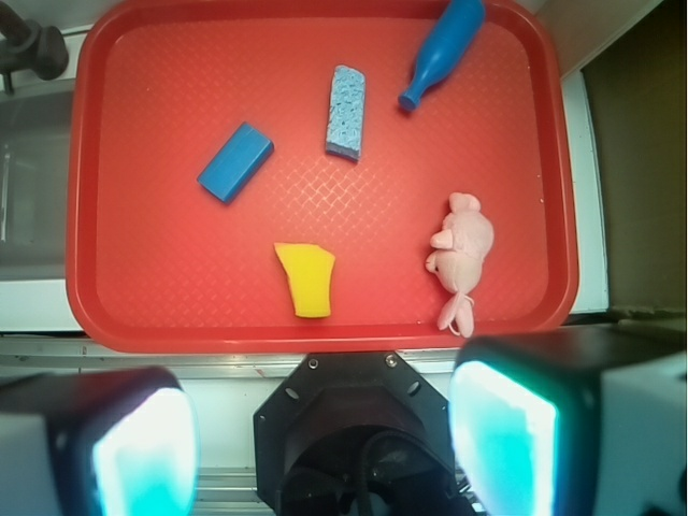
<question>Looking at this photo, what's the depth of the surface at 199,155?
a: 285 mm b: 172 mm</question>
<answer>a</answer>
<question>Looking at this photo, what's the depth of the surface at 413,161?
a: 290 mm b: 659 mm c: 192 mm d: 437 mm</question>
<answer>a</answer>
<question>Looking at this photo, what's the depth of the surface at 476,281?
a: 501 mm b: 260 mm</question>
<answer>b</answer>
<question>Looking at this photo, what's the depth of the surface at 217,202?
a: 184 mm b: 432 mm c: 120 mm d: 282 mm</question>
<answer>d</answer>
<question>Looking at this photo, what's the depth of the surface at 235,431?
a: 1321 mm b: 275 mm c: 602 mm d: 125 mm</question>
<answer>b</answer>
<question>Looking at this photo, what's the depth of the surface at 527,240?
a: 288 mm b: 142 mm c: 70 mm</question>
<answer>a</answer>
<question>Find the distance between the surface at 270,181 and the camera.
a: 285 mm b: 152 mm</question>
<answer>a</answer>
